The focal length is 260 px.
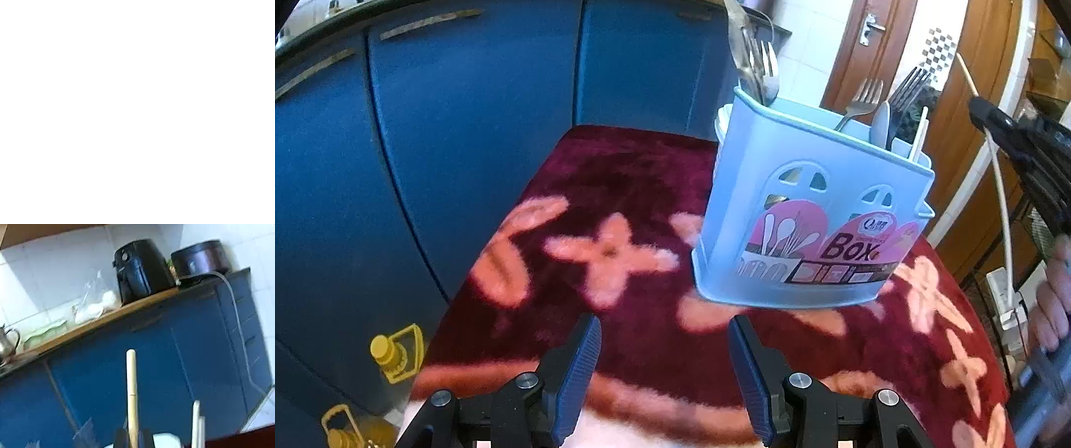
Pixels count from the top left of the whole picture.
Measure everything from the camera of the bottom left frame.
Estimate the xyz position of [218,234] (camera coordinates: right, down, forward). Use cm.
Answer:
(49.8, -63.6, 143.8)

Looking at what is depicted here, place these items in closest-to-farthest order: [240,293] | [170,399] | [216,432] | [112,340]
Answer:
[112,340] < [170,399] < [216,432] < [240,293]

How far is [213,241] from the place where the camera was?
4.227 feet

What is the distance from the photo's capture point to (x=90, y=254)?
1359mm

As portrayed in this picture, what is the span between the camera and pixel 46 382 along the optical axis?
642 mm

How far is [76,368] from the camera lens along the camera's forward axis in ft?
2.291

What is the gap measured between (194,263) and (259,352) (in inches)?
25.10

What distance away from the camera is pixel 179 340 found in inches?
38.19

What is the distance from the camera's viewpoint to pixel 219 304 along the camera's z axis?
1.172m

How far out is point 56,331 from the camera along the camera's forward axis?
109.1 cm

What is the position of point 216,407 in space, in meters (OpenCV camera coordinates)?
(0.360, 0.316, 1.083)

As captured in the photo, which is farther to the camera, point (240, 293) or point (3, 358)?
point (240, 293)

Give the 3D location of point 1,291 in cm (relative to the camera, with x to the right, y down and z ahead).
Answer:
(-62.2, -22.4, 104.8)

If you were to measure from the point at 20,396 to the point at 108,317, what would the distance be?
34.3 centimetres

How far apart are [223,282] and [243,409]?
669 mm

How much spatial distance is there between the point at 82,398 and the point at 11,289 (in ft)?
2.316

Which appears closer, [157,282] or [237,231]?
[157,282]

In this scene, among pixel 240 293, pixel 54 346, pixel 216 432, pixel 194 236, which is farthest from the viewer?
pixel 194 236

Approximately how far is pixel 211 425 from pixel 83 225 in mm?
1209

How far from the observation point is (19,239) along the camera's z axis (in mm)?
1078

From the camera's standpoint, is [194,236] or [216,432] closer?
[216,432]

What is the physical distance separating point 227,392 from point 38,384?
0.879 m

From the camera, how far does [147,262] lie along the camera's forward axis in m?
1.151
